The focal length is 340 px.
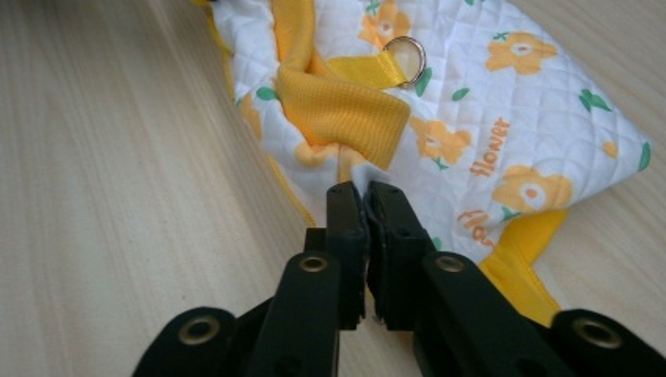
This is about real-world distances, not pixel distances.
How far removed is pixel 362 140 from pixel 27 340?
15.2cm

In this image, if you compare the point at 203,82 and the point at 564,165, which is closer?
the point at 564,165

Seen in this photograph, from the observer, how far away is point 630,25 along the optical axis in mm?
210

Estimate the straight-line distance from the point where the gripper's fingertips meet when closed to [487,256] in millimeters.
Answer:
55

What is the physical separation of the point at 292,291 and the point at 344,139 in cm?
4.8

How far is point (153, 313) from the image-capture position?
13.8cm

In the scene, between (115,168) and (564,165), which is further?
(115,168)

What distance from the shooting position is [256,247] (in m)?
0.150

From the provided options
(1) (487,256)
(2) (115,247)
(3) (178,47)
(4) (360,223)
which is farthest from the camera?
(3) (178,47)

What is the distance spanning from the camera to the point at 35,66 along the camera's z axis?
0.186m

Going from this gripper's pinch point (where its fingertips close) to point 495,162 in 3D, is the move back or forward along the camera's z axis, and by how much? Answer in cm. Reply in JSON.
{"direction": "forward", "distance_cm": 2.4}

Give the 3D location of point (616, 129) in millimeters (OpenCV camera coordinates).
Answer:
(115, -24, 137)

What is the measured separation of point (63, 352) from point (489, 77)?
0.208 m

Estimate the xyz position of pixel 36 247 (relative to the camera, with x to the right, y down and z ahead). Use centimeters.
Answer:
(-12.8, 2.6, 14.7)

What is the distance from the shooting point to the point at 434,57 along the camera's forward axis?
16.1cm

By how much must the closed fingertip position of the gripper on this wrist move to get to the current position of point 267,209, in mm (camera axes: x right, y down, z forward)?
(-38, 3, 45)

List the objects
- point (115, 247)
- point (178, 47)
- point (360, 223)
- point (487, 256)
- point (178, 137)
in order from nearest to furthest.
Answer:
point (360, 223) → point (487, 256) → point (115, 247) → point (178, 137) → point (178, 47)

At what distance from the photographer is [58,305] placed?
0.453ft

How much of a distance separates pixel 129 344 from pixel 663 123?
0.279 m

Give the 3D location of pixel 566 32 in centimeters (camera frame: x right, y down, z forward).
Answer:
(14.3, -9.5, 20.7)

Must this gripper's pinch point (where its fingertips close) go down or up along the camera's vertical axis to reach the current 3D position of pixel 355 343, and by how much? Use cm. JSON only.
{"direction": "down", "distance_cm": 5.5}

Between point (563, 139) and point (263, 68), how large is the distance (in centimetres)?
11.8

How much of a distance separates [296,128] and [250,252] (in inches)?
2.86

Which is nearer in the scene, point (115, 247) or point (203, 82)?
point (115, 247)

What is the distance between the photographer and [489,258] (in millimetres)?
130

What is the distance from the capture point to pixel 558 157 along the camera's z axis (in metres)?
0.132

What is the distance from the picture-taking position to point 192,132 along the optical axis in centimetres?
17.2
